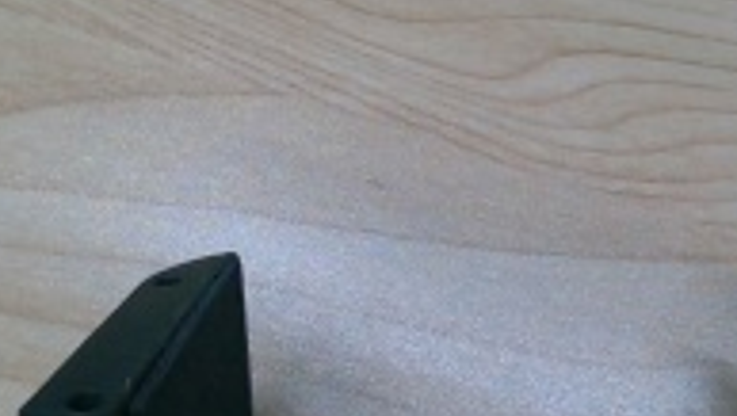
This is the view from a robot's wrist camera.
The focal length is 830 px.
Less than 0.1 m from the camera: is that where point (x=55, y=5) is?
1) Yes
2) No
2) No
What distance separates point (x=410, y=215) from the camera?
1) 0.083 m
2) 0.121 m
2) 0.121 m
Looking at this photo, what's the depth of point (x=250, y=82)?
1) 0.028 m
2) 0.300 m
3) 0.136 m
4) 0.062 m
3) 0.136 m
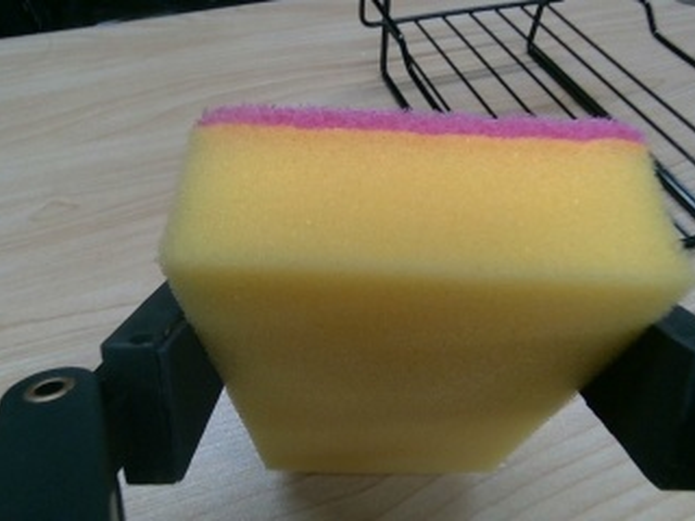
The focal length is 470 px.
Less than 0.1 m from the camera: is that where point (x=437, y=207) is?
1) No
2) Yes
2) Yes
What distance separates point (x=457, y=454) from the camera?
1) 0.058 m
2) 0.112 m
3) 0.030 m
2) 0.112 m
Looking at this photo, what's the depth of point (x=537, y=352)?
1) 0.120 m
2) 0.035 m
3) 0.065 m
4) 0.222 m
3) 0.065 m
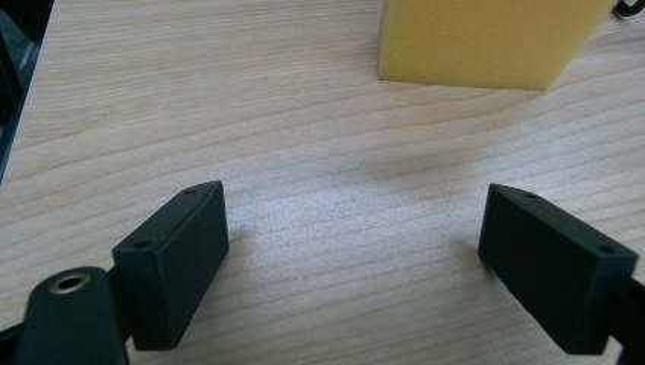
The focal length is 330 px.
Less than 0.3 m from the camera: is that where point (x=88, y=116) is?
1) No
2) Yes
2) Yes
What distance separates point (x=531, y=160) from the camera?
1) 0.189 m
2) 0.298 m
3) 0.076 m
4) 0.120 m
4) 0.120 m
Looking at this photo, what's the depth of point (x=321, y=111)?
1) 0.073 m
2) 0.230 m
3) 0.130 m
3) 0.130 m
